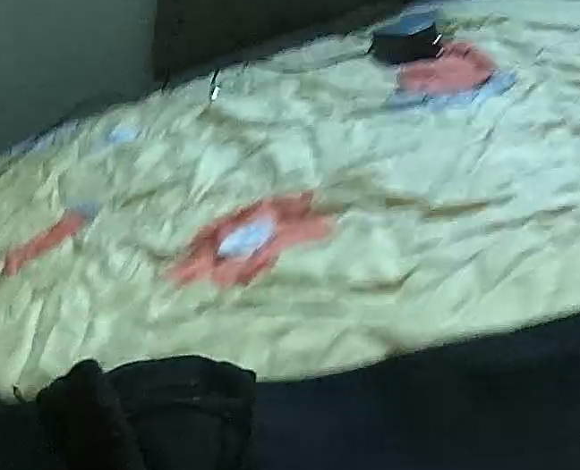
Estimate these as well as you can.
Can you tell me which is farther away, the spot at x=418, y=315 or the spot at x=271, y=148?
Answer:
The spot at x=271, y=148
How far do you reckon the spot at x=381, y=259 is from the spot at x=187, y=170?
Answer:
23.8 centimeters
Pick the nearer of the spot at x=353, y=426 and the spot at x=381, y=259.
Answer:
The spot at x=353, y=426
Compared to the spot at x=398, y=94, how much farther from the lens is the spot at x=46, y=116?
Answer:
69.1 centimeters
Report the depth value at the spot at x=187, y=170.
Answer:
50.4 centimeters
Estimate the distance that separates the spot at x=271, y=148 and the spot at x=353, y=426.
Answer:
30.2 centimeters
